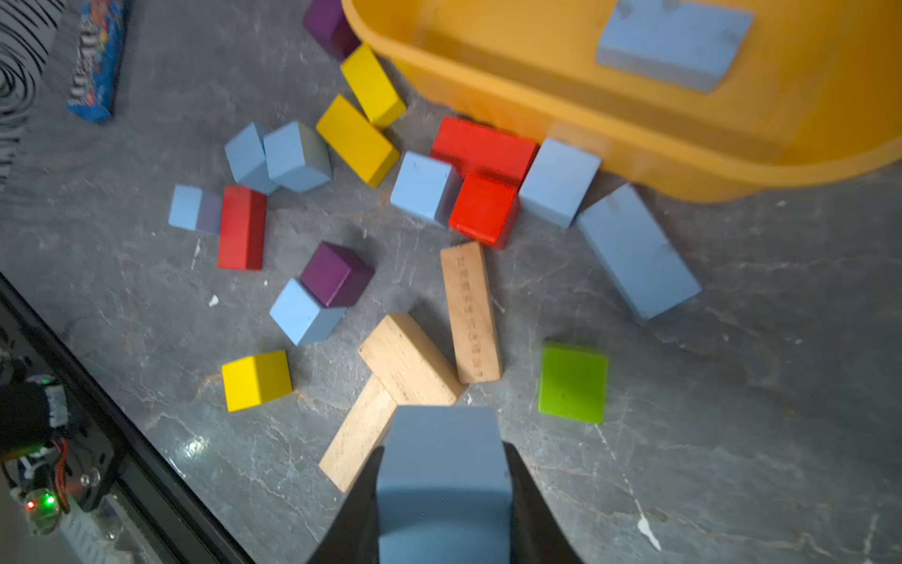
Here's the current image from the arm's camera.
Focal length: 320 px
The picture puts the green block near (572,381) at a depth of 6 inches.
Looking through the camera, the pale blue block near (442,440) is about 3 inches away.
